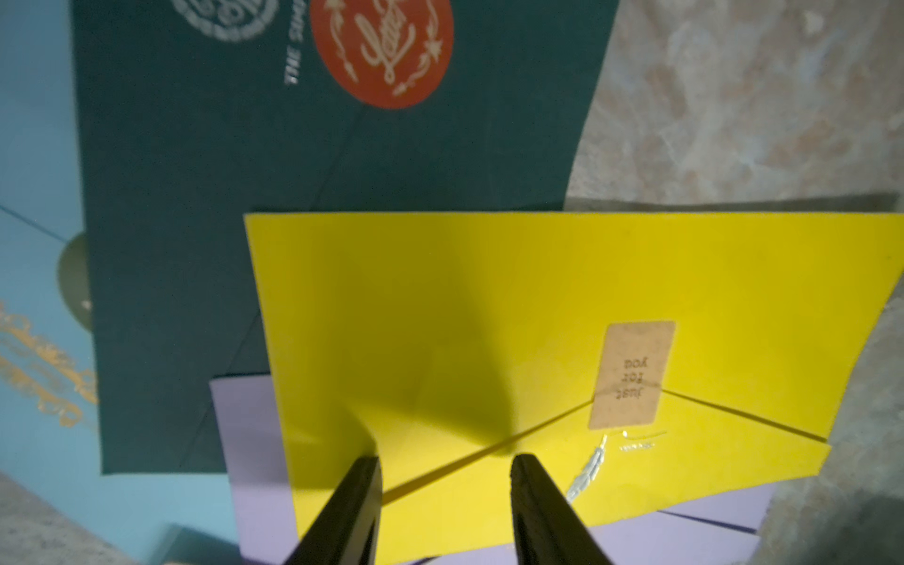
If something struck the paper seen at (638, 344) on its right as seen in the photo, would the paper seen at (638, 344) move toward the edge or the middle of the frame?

the middle

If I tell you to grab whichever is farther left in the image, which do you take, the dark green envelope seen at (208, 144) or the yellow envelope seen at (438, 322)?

the dark green envelope

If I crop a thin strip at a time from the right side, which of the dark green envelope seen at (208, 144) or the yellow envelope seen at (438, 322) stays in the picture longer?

the dark green envelope

